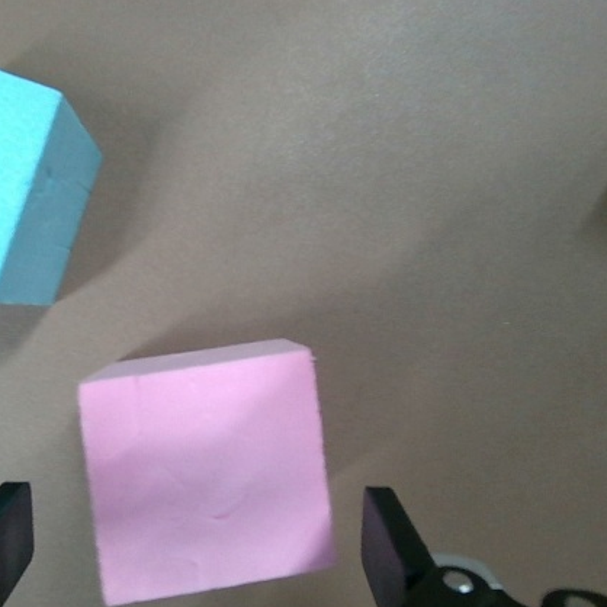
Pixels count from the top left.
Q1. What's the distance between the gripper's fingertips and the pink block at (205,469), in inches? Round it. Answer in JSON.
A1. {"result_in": 1}

